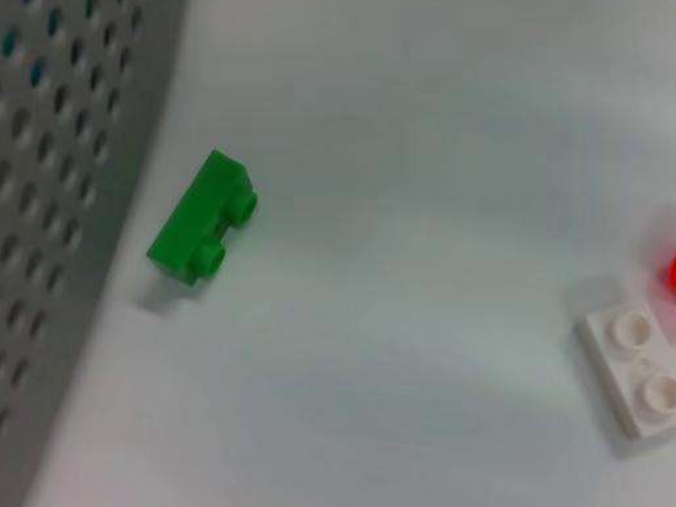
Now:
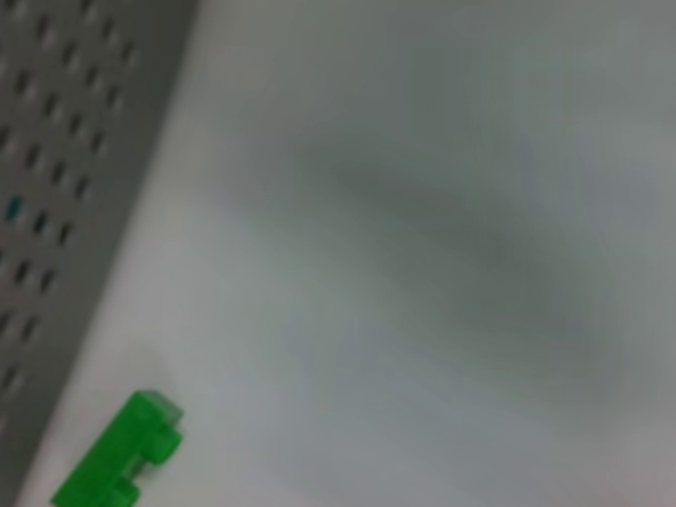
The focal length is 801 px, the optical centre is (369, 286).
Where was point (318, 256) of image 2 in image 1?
[352, 37]
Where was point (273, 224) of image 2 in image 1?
[307, 16]
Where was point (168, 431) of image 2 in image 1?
[243, 191]
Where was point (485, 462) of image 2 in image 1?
[532, 186]
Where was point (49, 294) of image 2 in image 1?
[133, 38]
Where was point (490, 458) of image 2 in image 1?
[536, 182]
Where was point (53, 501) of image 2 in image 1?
[148, 254]
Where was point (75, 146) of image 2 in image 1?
out of view
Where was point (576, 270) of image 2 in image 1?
[583, 17]
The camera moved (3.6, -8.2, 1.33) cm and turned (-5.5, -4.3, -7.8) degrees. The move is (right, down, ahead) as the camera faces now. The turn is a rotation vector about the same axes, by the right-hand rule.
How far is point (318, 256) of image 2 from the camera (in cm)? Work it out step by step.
Match in image 1: (352, 37)
Lens distortion: small
With the camera's turn undone = (352, 37) rotated by (5.5, 4.3, 7.8) degrees = (453, -47)
Parallax in y = -47 - 256 = -303 px
Pixels from centre = -47 - 286 = -333 px
Depth = (focal length * move down - pixels from centre * move ahead) / parallax = (801 * (-8.2) - (-333) * 1.33) / (-303) = (-6568.2 - (-442.89)) / (-303) = -6125.31 / (-303) = 20.2 cm
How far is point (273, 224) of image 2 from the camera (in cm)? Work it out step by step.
Match in image 1: (307, 16)
Lens distortion: small
With the camera's turn undone = (307, 16) rotated by (5.5, 4.3, 7.8) degrees = (410, -74)
Parallax in y = -74 - 224 = -298 px
Pixels from centre = -74 - 286 = -360 px
Depth = (focal length * move down - pixels from centre * move ahead) / parallax = (801 * (-8.2) - (-360) * 1.33) / (-298) = (-6568.2 - (-478.8)) / (-298) = -6089.4 / (-298) = 20.4 cm
